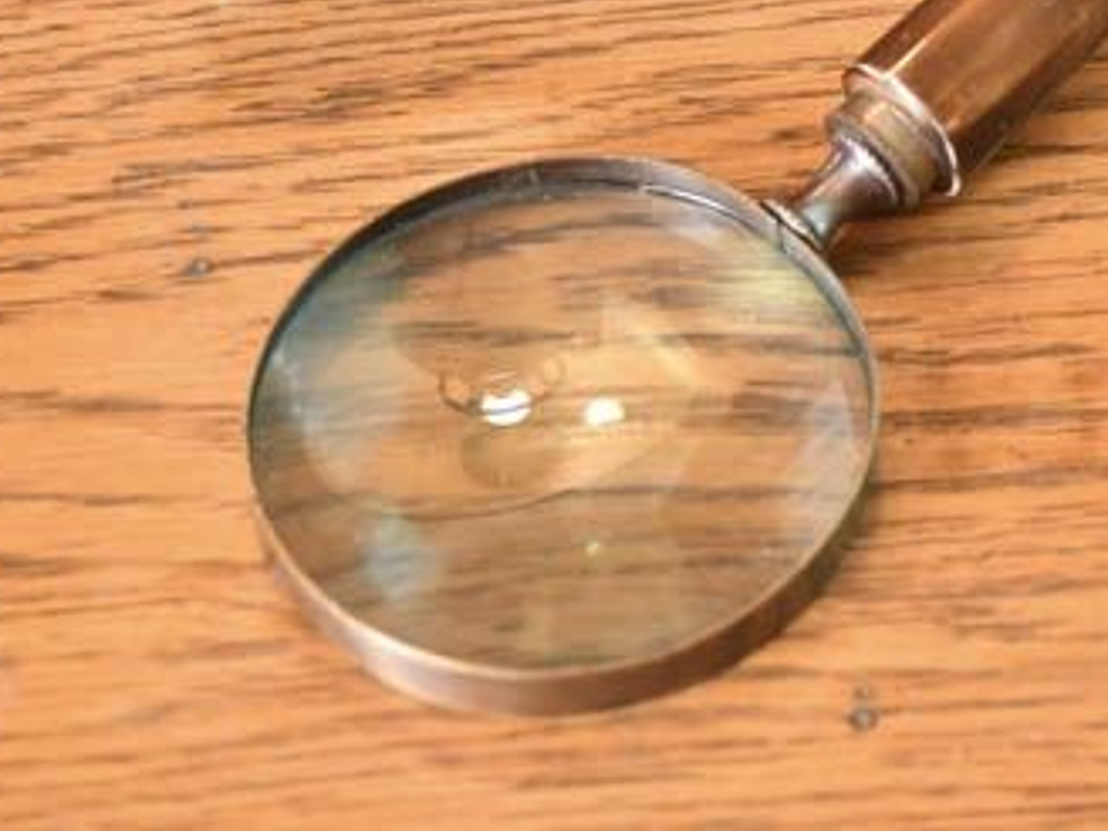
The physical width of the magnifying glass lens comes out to 0.097 m.
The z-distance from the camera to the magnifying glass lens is 0.706 m.
